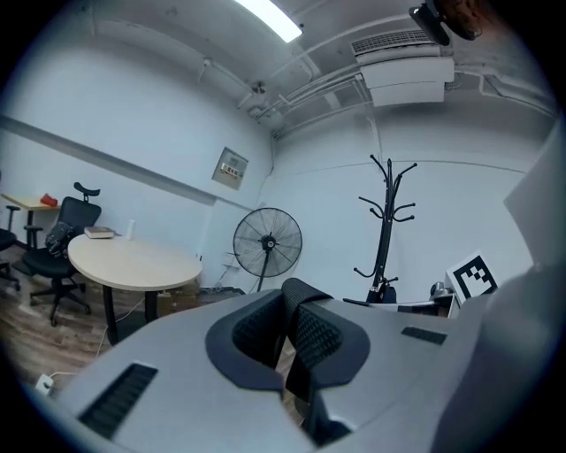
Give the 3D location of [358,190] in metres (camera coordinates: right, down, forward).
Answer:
(0.850, -0.369, 1.358)

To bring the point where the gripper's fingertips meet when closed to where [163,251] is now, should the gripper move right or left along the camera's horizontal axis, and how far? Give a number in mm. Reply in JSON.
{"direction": "left", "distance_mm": 1064}

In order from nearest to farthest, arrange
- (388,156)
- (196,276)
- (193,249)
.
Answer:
(196,276) < (388,156) < (193,249)

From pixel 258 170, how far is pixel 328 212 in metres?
1.563

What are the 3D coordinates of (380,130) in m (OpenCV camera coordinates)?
(1.285, -1.220, 1.309)

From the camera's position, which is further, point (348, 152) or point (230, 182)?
point (230, 182)

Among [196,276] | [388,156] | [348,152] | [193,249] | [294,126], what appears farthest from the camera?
[294,126]

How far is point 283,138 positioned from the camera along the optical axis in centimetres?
254.9

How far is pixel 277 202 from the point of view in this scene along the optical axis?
216.9 cm

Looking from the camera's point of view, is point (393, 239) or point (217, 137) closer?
point (393, 239)

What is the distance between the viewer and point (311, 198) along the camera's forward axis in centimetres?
175.4

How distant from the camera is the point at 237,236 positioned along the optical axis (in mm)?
1400

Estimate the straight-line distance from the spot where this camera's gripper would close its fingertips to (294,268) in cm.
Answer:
160.2

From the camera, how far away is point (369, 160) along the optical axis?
1.353 m

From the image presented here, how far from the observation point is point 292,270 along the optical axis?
163.7 centimetres

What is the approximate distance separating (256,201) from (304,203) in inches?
38.96

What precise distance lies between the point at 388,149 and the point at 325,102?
135.4 centimetres

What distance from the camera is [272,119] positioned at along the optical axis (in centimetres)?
217.2

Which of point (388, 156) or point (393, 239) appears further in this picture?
point (388, 156)

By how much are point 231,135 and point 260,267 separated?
2129 mm

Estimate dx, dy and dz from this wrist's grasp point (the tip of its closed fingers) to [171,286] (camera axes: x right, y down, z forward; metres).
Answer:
(-0.615, 0.289, 0.460)

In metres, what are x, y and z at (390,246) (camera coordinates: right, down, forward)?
(0.972, 0.205, 1.009)

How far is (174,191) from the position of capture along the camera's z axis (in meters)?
1.533

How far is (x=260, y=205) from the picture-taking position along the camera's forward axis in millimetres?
2358

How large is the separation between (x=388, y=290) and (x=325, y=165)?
5.493 feet

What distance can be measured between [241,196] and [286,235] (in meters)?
1.153

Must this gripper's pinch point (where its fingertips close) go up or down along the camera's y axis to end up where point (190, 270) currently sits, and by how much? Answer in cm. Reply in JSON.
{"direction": "down", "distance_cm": 28.3}
